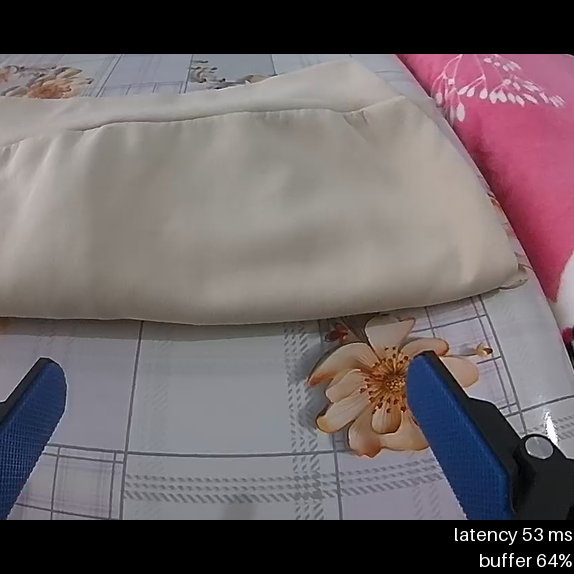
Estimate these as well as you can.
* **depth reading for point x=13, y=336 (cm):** 21
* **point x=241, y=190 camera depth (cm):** 25
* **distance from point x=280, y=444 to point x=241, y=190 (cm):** 15
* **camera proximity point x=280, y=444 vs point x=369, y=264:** point x=280, y=444
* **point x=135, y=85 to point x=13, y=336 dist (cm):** 33
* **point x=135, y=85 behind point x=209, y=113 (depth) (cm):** 13
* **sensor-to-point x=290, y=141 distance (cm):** 28
